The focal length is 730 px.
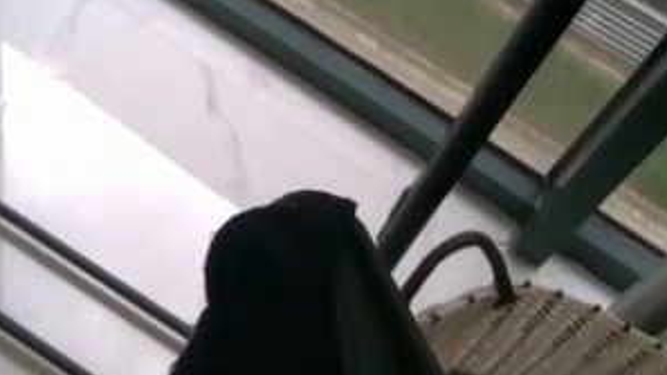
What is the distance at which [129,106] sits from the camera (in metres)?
1.420

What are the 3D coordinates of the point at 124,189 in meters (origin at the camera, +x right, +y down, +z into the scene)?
(-0.372, 0.003, 1.259)

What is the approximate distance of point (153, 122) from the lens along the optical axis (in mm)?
1415

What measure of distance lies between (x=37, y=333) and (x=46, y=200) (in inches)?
10.66

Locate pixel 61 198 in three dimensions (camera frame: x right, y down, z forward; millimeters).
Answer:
(-459, 17, 1183)

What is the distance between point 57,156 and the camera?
1254 mm

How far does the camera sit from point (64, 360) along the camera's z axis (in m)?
0.955

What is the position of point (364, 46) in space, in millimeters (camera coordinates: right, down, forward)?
(55, -278, 1481)

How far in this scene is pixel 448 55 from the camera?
4.637 feet

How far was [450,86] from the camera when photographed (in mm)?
1443

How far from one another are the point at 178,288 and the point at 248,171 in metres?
0.308

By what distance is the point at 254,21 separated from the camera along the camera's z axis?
1540 millimetres

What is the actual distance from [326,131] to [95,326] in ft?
2.194

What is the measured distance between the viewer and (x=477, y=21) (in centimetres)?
136.2

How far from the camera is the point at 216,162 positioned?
1.389 m
